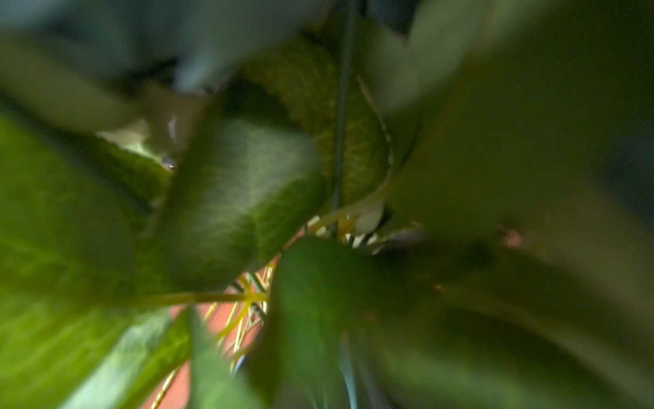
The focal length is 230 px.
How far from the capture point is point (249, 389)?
2.50 inches

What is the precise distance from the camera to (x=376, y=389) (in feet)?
0.198

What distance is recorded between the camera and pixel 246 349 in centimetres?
8.0

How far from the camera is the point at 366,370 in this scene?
2.64 inches

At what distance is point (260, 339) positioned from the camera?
77 millimetres

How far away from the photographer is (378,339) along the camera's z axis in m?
0.062
